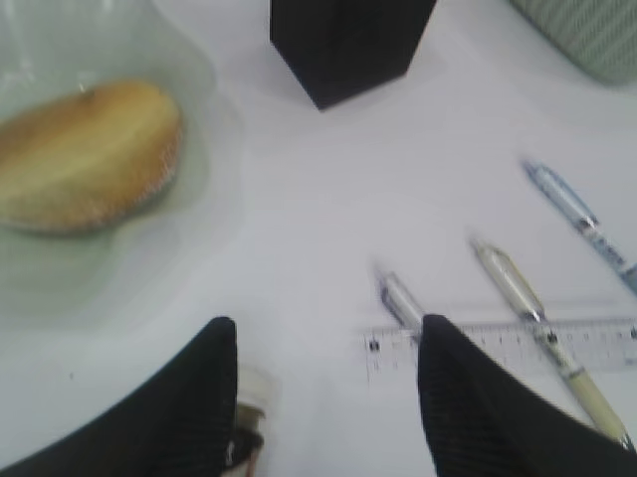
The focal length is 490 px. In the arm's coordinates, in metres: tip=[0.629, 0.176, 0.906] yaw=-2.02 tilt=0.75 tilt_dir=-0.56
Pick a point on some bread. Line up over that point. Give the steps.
Bread: pixel (90, 154)
Going straight down, the gripper lands at: (294, 386)
Gap right in the image ≈ -0.097 m
Gap up in the image ≈ 0.094 m
Image right, in the arm's axes = (cos(yaw), sin(yaw)) = (cos(-2.02), sin(-2.02)) = (-0.434, -0.901)
Image up, in the arm's axes = (-sin(yaw), cos(yaw)) = (0.901, -0.434)
Move = gap right * image right + gap up * image up = -0.097 * (-0.434, -0.901) + 0.094 * (0.901, -0.434) = (0.127, 0.047) m
Goal = tip + move = (0.629, 0.176) + (0.127, 0.047) = (0.756, 0.223) m
Distance to move = sqrt(0.127^2 + 0.047^2) = 0.135 m
Lined up already (within 0.02 m)? 0.135 >= 0.02, so no
